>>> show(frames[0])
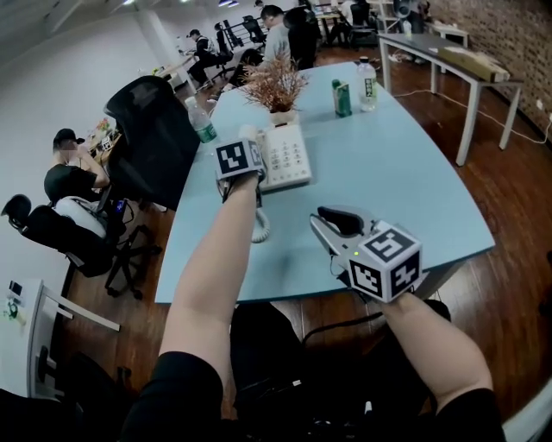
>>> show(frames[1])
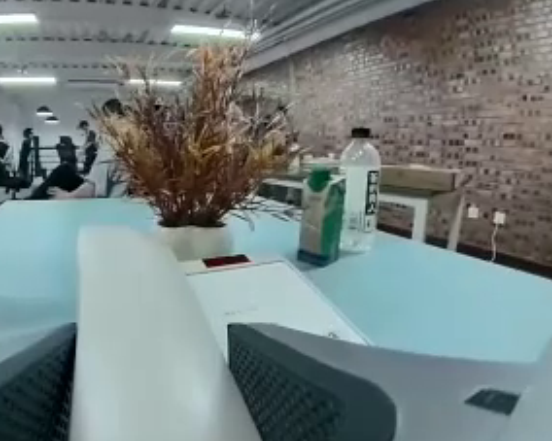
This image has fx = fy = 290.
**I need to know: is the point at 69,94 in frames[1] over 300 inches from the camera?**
no

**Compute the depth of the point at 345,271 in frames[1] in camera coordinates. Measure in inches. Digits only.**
15.9

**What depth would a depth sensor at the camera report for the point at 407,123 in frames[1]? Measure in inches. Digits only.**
135.6

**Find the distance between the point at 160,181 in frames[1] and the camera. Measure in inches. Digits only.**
9.8

